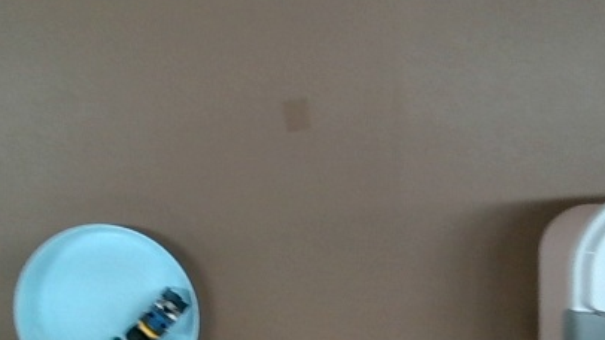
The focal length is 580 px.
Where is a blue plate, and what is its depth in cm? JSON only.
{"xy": [94, 276], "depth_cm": 58.7}
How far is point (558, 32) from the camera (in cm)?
53.7
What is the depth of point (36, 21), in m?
0.553
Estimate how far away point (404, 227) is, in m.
0.570
